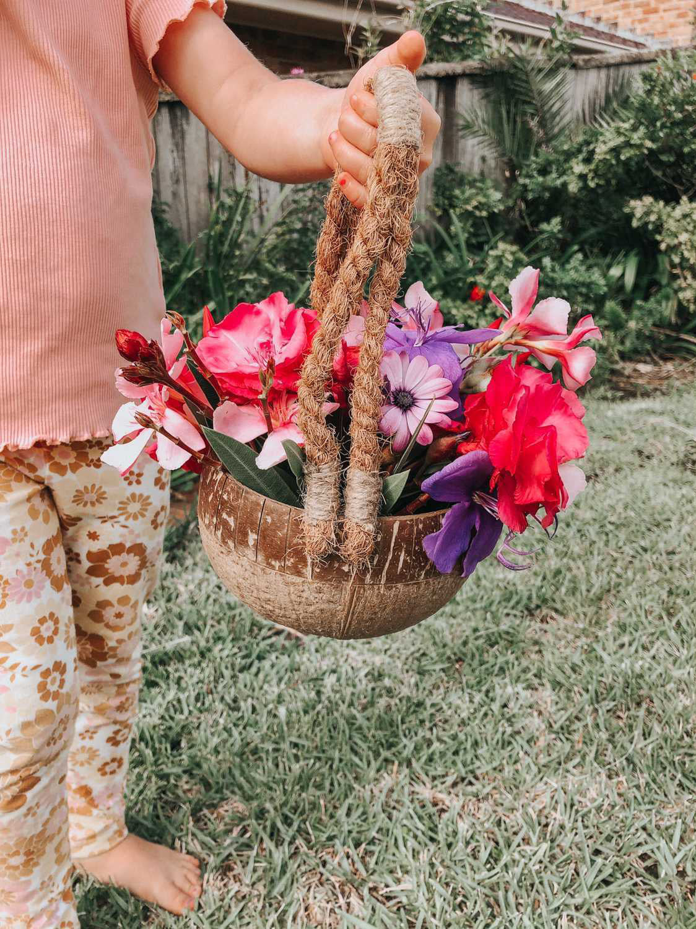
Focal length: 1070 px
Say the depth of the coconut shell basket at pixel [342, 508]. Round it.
52 centimetres
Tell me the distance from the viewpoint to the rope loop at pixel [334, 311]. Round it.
50 centimetres
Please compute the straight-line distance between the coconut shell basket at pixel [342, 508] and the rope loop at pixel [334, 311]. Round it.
9 centimetres
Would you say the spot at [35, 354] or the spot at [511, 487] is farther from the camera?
The spot at [35, 354]
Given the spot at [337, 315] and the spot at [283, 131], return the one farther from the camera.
The spot at [283, 131]
